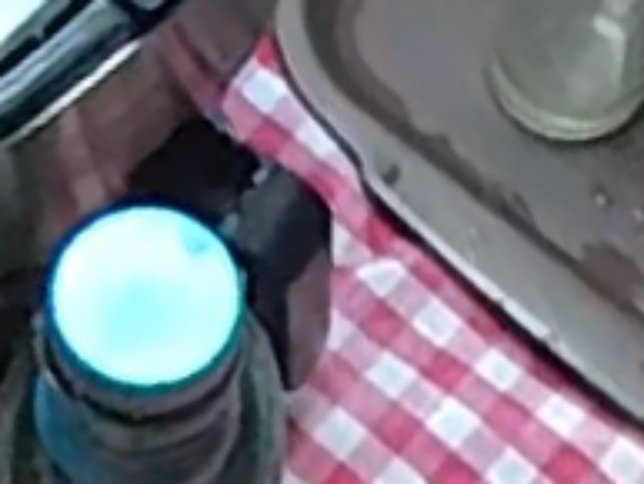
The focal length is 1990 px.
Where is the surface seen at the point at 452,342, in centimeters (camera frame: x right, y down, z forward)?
(3.9, 3.0, 60.6)

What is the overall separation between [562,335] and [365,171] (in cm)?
7.7

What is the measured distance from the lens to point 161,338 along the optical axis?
0.30 metres

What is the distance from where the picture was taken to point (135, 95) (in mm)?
487

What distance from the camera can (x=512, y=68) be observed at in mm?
642

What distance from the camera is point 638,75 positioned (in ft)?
2.12

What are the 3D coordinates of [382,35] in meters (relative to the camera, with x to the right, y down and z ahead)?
(0.019, -0.066, 0.636)

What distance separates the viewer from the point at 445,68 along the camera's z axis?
0.64m

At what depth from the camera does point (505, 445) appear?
23.40 inches

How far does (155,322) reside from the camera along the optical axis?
30.5cm

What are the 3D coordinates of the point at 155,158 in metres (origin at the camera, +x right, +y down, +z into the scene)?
(-0.041, -0.020, 0.485)

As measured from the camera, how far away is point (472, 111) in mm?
632

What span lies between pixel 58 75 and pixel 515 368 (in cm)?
27.0

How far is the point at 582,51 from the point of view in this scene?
2.124 feet
